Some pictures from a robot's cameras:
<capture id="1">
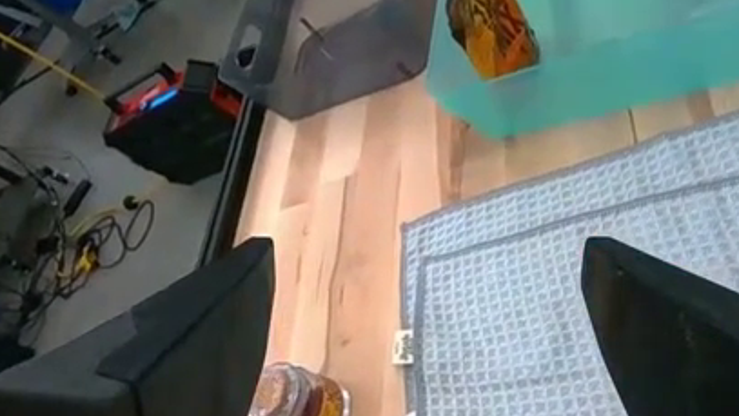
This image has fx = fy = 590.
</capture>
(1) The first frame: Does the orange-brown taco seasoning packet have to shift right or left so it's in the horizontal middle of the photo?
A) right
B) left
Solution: B
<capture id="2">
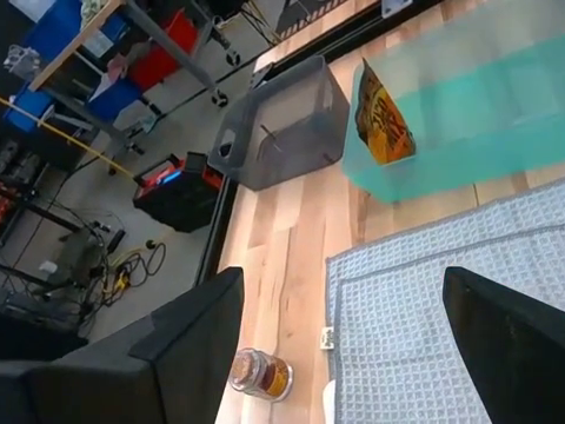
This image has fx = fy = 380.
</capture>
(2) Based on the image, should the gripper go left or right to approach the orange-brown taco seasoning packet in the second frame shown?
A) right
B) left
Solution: A
